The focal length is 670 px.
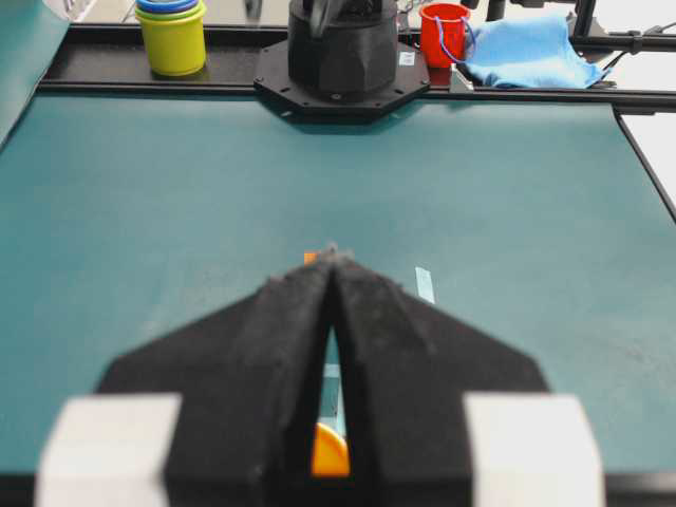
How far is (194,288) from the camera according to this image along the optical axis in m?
0.555

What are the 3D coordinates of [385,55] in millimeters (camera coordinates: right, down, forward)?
(70, -228, 791)

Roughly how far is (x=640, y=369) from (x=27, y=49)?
72.6cm

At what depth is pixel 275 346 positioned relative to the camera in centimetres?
7.3

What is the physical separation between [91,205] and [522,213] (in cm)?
41.4

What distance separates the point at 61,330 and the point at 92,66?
0.476m

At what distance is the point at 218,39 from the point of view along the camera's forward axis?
946mm

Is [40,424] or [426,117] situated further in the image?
[426,117]

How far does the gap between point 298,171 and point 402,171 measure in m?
0.109

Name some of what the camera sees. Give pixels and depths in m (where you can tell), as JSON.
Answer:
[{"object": "blue cloth", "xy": [528, 54], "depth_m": 0.897}, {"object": "red cup", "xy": [448, 29], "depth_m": 0.894}, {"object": "block", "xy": [308, 257]}]

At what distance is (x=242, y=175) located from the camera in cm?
68.5

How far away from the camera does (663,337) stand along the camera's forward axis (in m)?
0.527

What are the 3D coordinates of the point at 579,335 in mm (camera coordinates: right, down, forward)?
(199, 68, 528)

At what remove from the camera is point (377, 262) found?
0.583 meters

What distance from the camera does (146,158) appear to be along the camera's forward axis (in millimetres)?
703

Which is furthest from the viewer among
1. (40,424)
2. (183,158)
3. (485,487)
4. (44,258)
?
(183,158)

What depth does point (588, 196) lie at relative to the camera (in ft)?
2.208

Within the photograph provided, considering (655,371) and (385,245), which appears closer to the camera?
(655,371)
